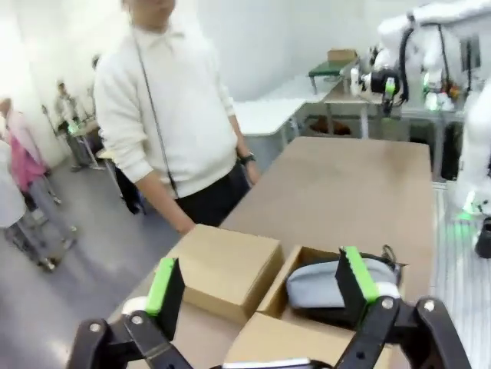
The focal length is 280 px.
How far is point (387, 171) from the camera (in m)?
0.852
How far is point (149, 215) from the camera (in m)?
2.767
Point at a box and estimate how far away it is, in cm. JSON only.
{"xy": [229, 268], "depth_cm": 55.9}
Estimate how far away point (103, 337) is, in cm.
8.1
